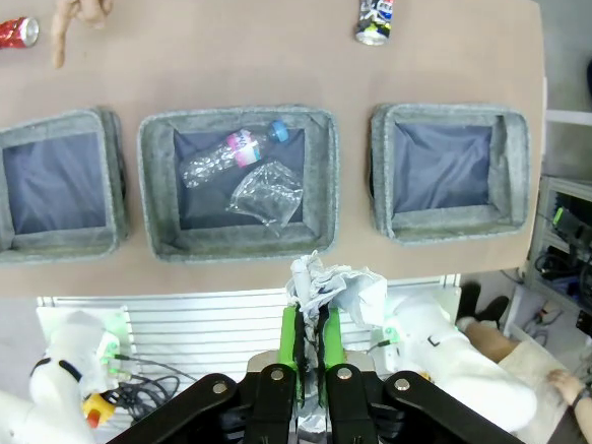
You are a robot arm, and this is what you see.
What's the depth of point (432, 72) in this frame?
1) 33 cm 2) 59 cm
2)
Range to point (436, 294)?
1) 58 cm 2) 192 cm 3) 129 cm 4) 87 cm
4)
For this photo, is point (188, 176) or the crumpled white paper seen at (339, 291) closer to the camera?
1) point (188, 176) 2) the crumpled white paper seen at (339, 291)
2)
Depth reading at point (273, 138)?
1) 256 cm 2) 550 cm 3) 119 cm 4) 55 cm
4)
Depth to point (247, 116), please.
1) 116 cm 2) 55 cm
2)
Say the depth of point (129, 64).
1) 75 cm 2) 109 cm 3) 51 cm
3)
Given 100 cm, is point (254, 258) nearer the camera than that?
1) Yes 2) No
1)
